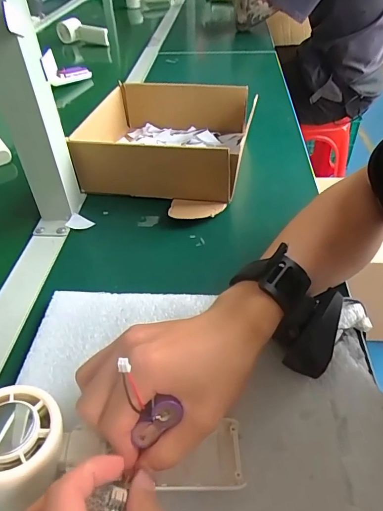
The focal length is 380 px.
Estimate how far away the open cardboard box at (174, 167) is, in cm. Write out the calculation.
Edges: (67, 145), (245, 145)
Real size ≈ 24.5 cm
Size in the image = 245 - 67 = 178 px
Distance = focal length * real size / size in the image = 380 * 24.5 / 178 = 52.3 cm
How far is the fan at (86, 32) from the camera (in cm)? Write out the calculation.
Edges: (56, 30), (107, 33)
Real size ≈ 15.1 cm
Size in the image = sqrt((107 - 56)^2 + (33 - 30)^2) = 51 px
Distance = focal length * real size / size in the image = 380 * 15.1 / 51 = 112.5 cm
